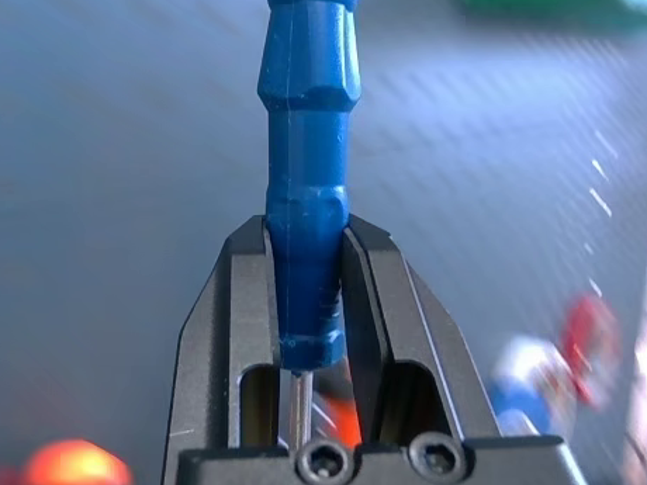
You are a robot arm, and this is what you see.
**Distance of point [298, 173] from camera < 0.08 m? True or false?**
false

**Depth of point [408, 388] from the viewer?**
Approximately 0.090 m.

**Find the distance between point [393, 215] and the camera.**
That's 0.288 m.

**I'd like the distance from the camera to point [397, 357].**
Point [397, 357] sits about 0.086 m away.

